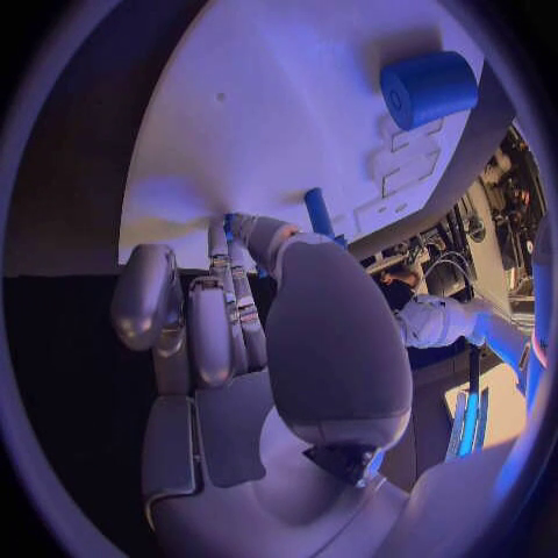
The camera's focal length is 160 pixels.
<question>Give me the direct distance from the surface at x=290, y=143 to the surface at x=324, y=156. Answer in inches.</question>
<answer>Estimated: 1.3 inches.</answer>
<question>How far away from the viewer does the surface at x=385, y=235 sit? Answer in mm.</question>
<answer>It's roughly 377 millimeters from the lens.</answer>
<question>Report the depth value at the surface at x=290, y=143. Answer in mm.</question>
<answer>That's 94 millimeters.</answer>
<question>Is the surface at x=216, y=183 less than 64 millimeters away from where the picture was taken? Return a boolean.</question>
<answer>False</answer>
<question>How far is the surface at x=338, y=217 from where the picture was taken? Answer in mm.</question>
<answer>The camera is 205 millimeters from the surface at x=338, y=217.</answer>
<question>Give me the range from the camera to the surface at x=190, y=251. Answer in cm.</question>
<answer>The surface at x=190, y=251 sits about 18.0 centimeters away.</answer>
